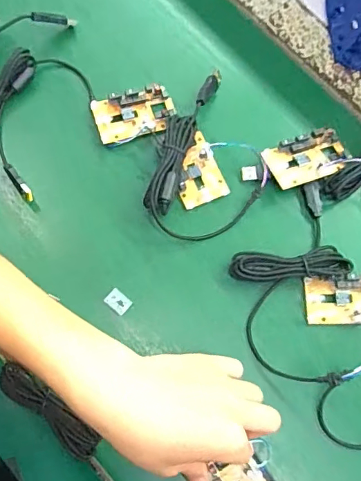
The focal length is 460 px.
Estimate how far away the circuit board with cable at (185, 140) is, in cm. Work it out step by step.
Endpoints: (214, 72), (181, 241)
Real size ≈ 16.0 cm
Apparent size = √((214 - 181)² + (241 - 72)²) = 172 px
Depth = focal length · real size / apparent size = 460 · 16.0 / 172 = 42.8 cm
